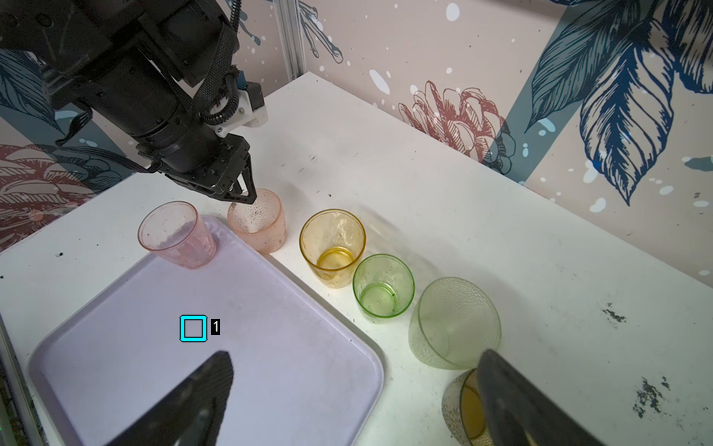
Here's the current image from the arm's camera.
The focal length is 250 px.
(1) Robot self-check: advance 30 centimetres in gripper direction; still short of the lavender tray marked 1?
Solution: No.
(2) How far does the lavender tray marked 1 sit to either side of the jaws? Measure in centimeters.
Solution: 21.7 centimetres left.
